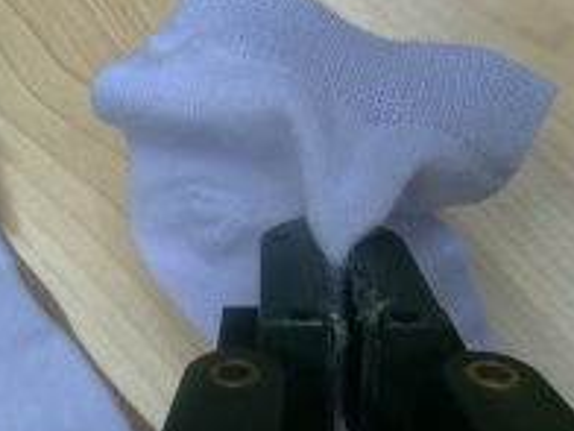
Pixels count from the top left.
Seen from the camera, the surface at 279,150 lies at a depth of 3.9 inches.
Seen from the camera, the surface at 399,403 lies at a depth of 3.0 inches.
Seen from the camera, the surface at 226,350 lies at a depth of 3.0 inches.
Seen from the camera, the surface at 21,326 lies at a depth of 5.7 inches.
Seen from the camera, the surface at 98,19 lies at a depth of 6.3 inches.
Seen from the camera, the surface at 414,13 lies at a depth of 6.2 inches.
